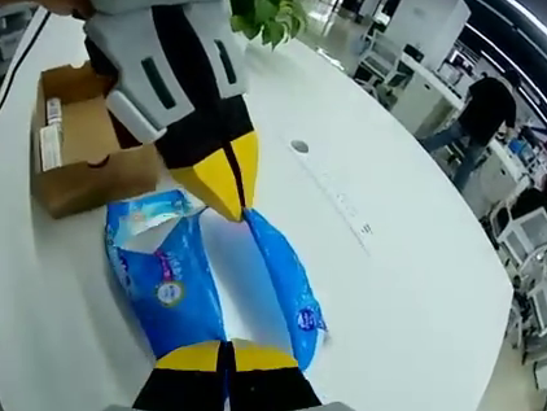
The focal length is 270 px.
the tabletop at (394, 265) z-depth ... 45.1 cm
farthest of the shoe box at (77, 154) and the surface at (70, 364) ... The shoe box at (77, 154)
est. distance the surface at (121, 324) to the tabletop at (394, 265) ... 43.8 cm
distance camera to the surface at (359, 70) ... 326.8 cm
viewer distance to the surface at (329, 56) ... 403.5 cm
